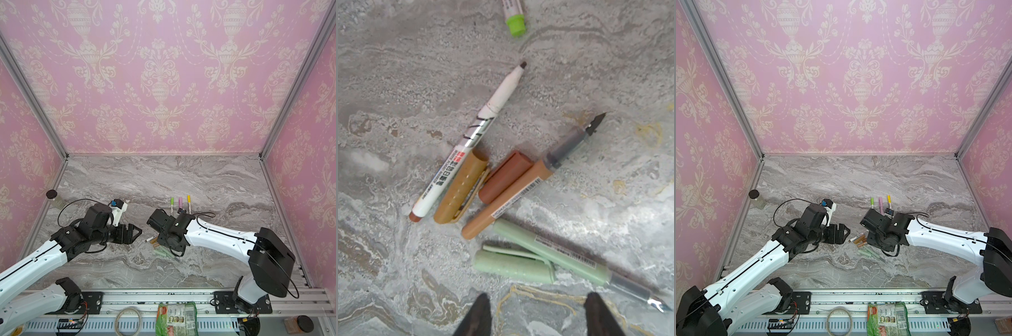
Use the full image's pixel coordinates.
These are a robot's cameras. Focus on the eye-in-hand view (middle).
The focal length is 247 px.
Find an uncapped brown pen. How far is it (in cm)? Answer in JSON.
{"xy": [506, 198], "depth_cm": 15.7}
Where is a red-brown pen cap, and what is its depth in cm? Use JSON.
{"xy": [504, 177], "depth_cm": 15.6}
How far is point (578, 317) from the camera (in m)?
0.179
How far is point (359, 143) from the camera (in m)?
0.187
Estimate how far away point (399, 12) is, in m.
0.157
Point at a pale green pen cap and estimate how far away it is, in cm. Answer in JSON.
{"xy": [514, 265], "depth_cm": 16.9}
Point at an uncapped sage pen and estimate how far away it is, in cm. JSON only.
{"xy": [556, 253], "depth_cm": 16.1}
